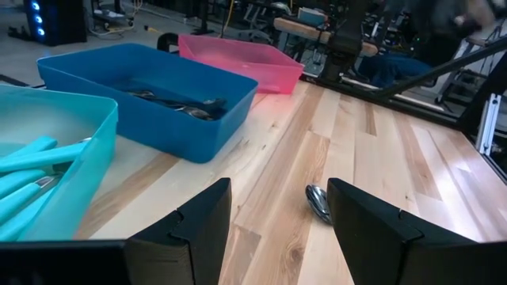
For the jaws to point directly at the blue tray at x=106, y=70, the camera frame direction is up.
The off-center distance of the blue tray at x=106, y=70 from the gripper centerline is 26.7 centimetres left.
The remaining forward travel before the fingers are even with the blue tray at x=106, y=70 is 35.5 centimetres.
